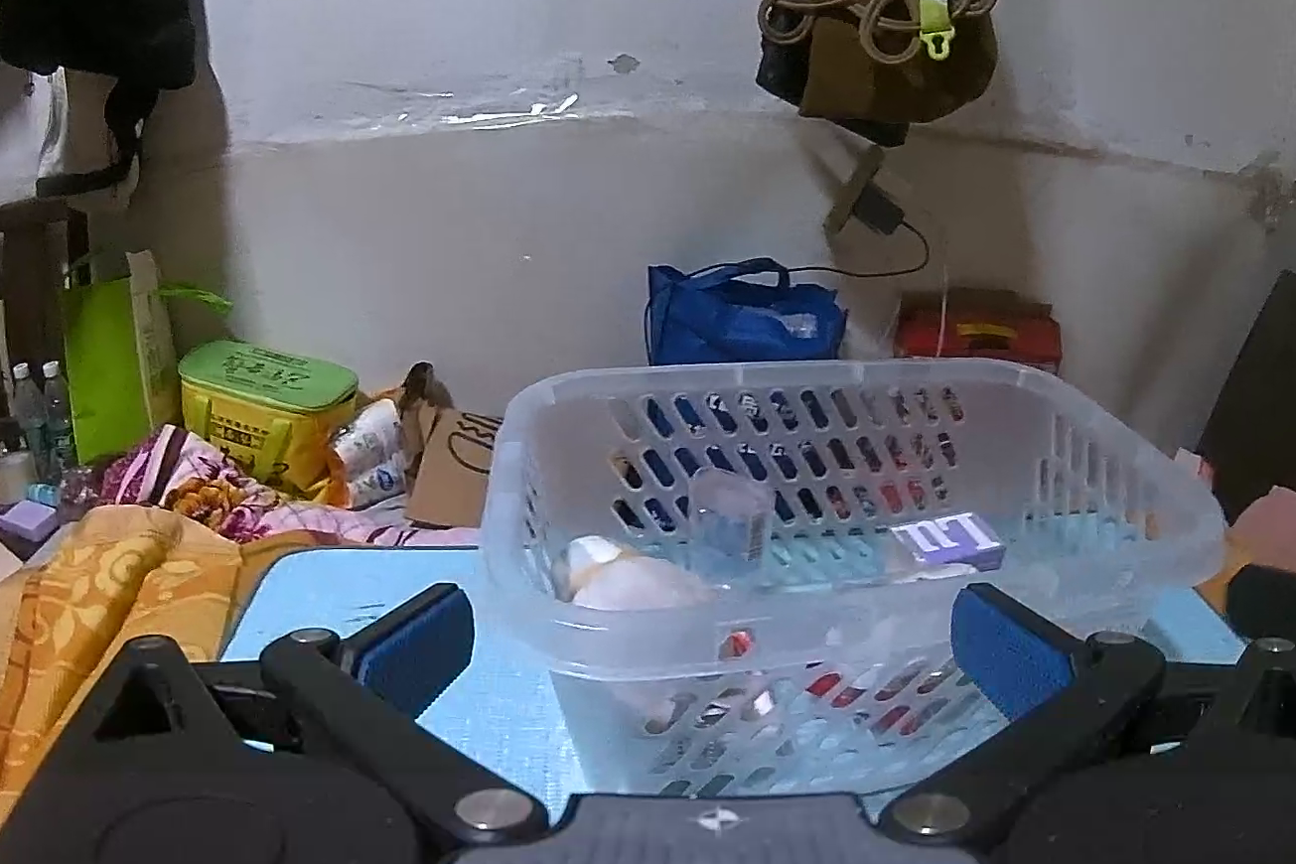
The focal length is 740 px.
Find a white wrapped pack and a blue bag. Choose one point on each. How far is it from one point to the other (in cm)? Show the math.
White wrapped pack: pixel (631, 580), depth: about 26.2 cm
Blue bag: pixel (741, 314), depth: about 92.7 cm
Difference across the image: about 20.4 cm
Depth difference = 92.7 - 26.2 = 66.5 cm
Straight-line distance = sqrt(difference across the image^2 + depth difference^2) = sqrt(20.4^2 + 66.5^2) = 69.6 cm
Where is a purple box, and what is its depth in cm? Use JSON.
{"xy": [945, 541], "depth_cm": 36.5}
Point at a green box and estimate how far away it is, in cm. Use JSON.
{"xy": [267, 391], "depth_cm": 91.4}
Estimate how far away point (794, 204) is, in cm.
100.0
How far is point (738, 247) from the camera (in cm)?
102.3
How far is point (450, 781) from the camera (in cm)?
6.3
